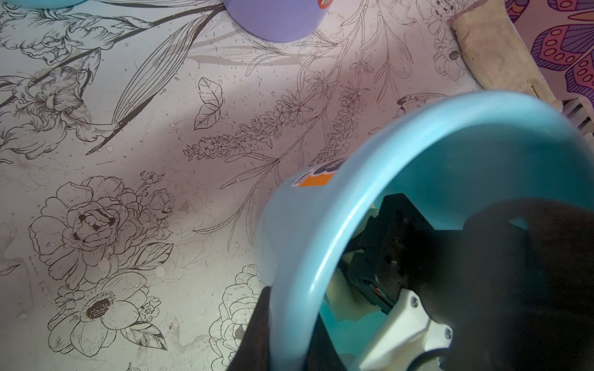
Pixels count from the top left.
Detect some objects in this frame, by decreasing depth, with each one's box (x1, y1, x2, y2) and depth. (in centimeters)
1. beige cloth: [452, 0, 562, 111], 36.7 cm
2. purple plastic bucket: [223, 0, 333, 42], 25.4 cm

